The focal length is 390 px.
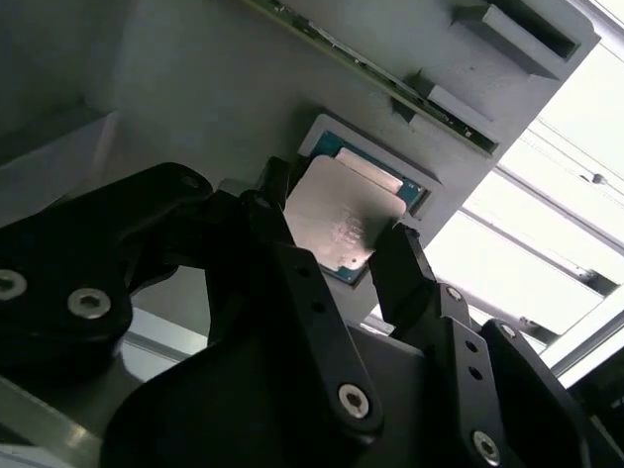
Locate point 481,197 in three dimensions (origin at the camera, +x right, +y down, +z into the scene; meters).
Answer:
(0.077, -0.017, 0.177)

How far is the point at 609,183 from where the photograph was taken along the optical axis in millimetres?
175

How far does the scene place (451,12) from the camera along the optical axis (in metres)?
0.135

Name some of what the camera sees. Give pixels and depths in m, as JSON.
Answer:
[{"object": "chip", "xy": [343, 218], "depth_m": 0.158}]

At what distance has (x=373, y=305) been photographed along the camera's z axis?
7.61 inches

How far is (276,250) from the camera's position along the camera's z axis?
0.295 feet

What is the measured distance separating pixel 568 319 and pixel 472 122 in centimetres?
14.4

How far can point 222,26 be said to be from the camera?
5.42 inches

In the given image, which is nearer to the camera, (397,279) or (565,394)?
(565,394)

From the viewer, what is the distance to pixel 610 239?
0.189 metres

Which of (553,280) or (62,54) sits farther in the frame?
(553,280)

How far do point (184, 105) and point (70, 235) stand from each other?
9.4cm

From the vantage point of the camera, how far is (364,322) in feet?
0.679

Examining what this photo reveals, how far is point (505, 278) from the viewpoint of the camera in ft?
0.654

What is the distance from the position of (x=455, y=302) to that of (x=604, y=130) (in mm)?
113

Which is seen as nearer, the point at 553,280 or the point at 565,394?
the point at 565,394

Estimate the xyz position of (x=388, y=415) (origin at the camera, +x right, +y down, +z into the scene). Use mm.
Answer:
(14, 33, 71)

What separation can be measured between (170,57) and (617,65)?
17.1 centimetres
